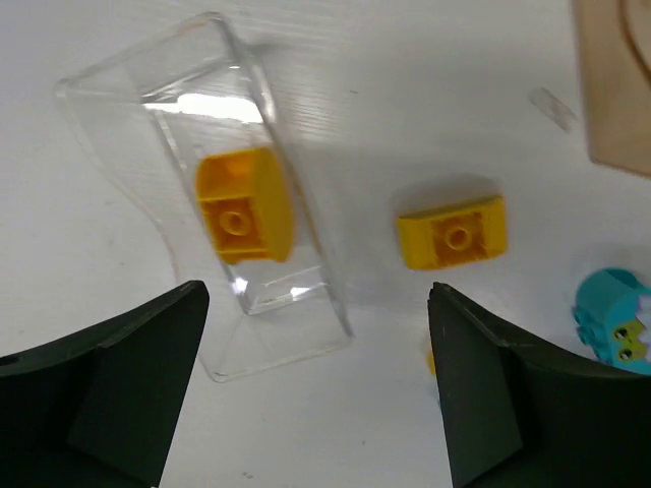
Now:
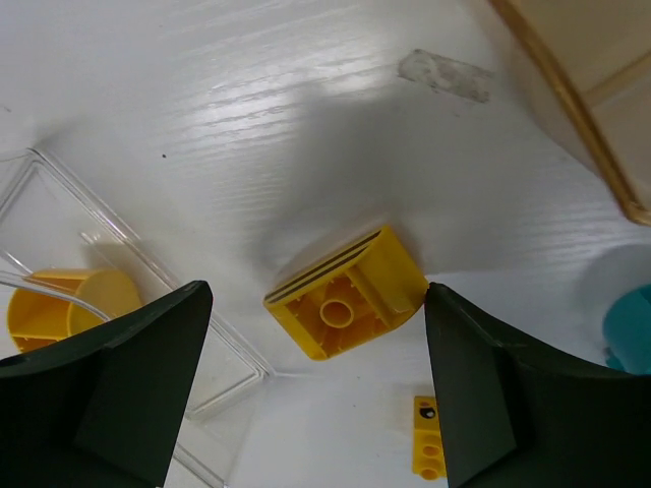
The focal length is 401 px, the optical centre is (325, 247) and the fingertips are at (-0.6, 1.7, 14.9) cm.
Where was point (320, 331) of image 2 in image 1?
[439, 248]
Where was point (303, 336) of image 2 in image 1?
[420, 249]
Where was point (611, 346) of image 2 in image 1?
[582, 302]
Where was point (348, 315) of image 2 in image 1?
[464, 241]
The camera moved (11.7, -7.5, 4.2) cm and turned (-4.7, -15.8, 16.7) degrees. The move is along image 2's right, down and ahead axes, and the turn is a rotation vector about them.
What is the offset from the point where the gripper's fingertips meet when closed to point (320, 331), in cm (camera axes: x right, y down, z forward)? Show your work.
In image 1: (439, 248)
Lens distortion: small
Corrected for the turn = (439, 248) rotated by (4.7, 15.8, -16.7) degrees = (561, 158)
Disparity in x = 561 - 320 = 241 px
Pixels from centre = 561 - 325 = 236 px
Depth = (focal length * move right - pixels from centre * move ahead) / disparity = (401 * 11.7 - 236 * 4.2) / 241 = (4691.7 - 991.2) / 241 = 3700.5 / 241 = 15.4 cm
Right of the camera = (x - centre x) * depth / focal length = (320 - 325) * 15.4 / 401 = -0.2 cm
Down from the camera = (y - centre y) * depth / focal length = (331 - 247) * 15.4 / 401 = 3.2 cm
Offset = (right, down, depth) - fingertips = (-0.2, 3.2, 15.4) - (-0.6, 1.7, 14.9) = (0.4, 1.5, 0.5) cm
Between the fingers? maybe
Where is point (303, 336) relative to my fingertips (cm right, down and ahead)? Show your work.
In image 1: (420, 249)
Lens distortion: small
Corrected for the turn = (420, 249) rotated by (4.7, 15.8, -16.7) degrees = (539, 167)
Disparity in x = 539 - 303 = 236 px
Pixels from centre = 539 - 325 = 214 px
Depth = (focal length * move right - pixels from centre * move ahead) / disparity = (401 * 11.7 - 214 * 4.2) / 236 = (4691.7 - 898.8) / 236 = 3792.9 / 236 = 16.1 cm
Right of the camera = (x - centre x) * depth / focal length = (303 - 325) * 16.1 / 401 = -0.9 cm
Down from the camera = (y - centre y) * depth / focal length = (336 - 247) * 16.1 / 401 = 3.6 cm
Offset = (right, down, depth) - fingertips = (-0.9, 3.6, 16.1) - (-0.6, 1.7, 14.9) = (-0.3, 1.9, 1.2) cm
Between the fingers? no
